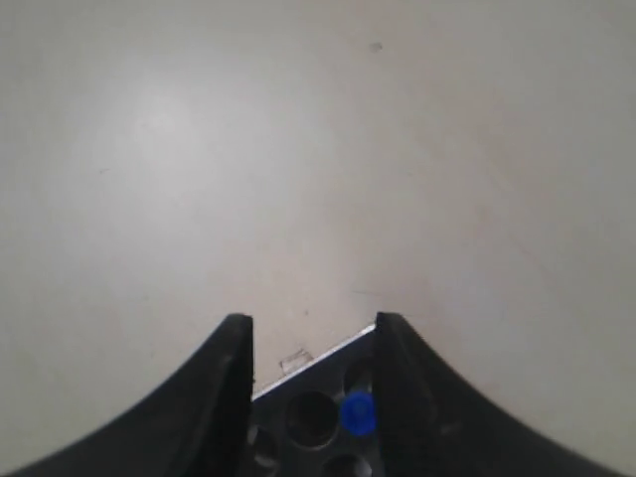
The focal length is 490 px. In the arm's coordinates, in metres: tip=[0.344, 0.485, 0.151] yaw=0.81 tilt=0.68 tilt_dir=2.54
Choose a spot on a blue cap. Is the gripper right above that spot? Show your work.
Blue cap: at (358, 413)
Where the gripper would land: (335, 359)
Offset right in the image ≈ 0.009 m
Offset up in the image ≈ -0.018 m
Image right, in the arm's axes = (cos(yaw), sin(yaw)) = (cos(0.81), sin(0.81)) = (0.689, 0.724)
Image up, in the arm's axes = (-sin(yaw), cos(yaw)) = (-0.724, 0.689)
Move = offset right · image right + offset up · image up = 0.009 · (0.689, 0.724) + (-0.018) · (-0.724, 0.689) = (0.019, -0.006) m
Target = tip + move = (0.344, 0.485) + (0.019, -0.006) = (0.363, 0.479) m
Length of the move = √(0.019² + (-0.006)²) = 0.01992 m
Lined up (within 0.02 m)? 0.01992 < 0.02, so yes
